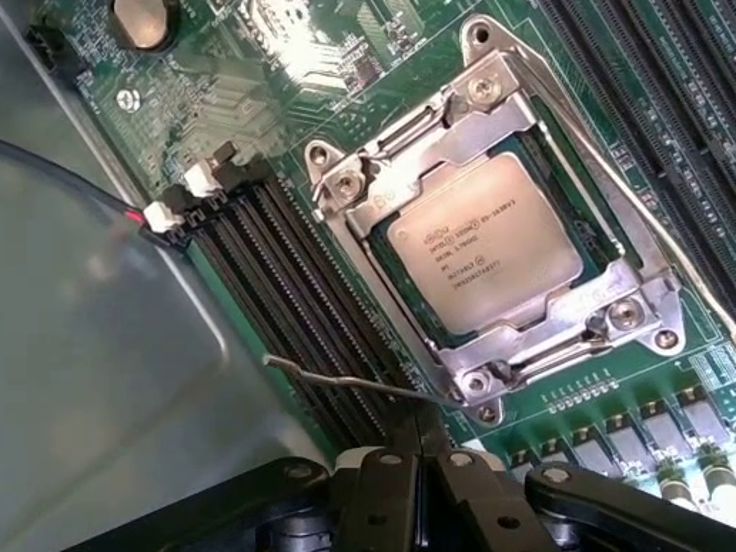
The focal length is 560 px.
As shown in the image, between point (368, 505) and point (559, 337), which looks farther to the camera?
point (559, 337)

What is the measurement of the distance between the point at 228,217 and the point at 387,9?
0.079 metres

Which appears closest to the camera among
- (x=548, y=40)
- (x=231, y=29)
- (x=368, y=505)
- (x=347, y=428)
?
(x=368, y=505)

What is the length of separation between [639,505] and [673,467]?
8.1 centimetres

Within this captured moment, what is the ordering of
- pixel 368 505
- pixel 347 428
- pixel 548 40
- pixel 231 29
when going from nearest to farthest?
pixel 368 505 < pixel 548 40 < pixel 231 29 < pixel 347 428

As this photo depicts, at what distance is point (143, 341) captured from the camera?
0.169 m

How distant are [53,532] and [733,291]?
172 millimetres

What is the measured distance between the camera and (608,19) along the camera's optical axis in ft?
0.433

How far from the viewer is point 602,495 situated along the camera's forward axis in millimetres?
98

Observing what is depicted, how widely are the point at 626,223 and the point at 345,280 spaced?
8.3cm

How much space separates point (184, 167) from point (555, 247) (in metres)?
0.121

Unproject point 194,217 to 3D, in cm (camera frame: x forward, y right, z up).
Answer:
(17.3, -5.4, 1.8)

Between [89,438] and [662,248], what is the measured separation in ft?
0.506

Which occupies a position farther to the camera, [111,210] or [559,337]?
[111,210]

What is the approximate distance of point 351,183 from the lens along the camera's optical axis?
0.536 ft

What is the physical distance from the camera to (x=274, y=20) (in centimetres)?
16.2

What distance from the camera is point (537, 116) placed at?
0.140 meters

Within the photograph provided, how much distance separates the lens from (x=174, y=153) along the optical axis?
18.7 centimetres

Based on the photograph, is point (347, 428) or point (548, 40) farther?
point (347, 428)

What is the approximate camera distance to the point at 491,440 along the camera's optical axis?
0.180m

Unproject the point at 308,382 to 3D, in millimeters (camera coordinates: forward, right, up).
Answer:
(193, -20, -37)

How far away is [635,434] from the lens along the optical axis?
0.156 metres

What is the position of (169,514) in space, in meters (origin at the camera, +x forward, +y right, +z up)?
(0.092, -0.033, -0.039)
